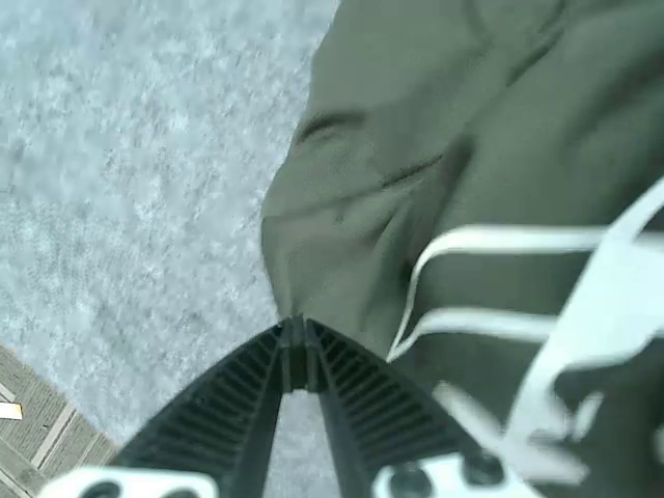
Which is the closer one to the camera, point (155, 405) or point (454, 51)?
point (454, 51)

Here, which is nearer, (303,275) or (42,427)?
(303,275)

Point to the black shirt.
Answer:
[467,155]

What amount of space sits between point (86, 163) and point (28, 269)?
0.060 m

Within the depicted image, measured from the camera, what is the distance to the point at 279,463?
205 millimetres

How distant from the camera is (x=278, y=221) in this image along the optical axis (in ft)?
0.584

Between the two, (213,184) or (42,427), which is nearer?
(213,184)

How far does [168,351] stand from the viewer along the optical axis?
210 mm

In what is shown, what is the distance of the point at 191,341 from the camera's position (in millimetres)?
207

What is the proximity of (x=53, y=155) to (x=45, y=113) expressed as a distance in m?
0.018

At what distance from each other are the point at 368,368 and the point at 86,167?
167 mm

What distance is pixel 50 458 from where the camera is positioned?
1.088m

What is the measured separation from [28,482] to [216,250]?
1.265 m

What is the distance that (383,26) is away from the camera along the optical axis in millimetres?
161

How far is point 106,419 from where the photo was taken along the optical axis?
22.2 centimetres

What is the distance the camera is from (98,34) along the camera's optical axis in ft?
0.643

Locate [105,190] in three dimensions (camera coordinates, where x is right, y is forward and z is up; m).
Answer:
(-0.098, 0.206, 0.026)

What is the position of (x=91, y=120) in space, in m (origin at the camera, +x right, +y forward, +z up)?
(-0.102, 0.202, 0.056)
